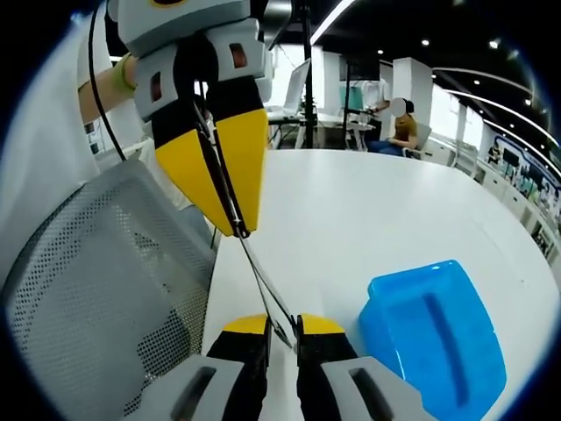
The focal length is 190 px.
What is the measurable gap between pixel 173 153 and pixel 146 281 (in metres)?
0.158

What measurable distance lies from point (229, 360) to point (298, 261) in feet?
0.544

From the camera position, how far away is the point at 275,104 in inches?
131.88

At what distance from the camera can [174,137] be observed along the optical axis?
61mm

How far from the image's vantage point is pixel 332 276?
0.638ft

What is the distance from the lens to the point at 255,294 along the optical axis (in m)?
0.179

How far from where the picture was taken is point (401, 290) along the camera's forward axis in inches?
5.48

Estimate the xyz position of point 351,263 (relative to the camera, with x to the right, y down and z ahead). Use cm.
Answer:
(8.2, 4.6, 20.8)

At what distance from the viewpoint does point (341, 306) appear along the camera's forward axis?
6.48 inches

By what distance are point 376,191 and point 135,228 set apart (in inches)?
16.52

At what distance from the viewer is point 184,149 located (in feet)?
0.202

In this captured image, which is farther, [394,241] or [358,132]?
[358,132]

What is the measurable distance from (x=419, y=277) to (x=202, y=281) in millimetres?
232

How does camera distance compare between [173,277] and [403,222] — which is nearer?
[173,277]

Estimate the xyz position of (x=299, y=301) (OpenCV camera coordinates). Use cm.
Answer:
(1.6, 7.5, 17.2)

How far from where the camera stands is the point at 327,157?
549mm

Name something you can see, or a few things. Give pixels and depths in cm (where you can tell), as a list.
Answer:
- person (405,123): 148.8 cm
- grey mesh chair (97,264)
- thin metal tweezers (254,262)

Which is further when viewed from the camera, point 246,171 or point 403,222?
point 403,222
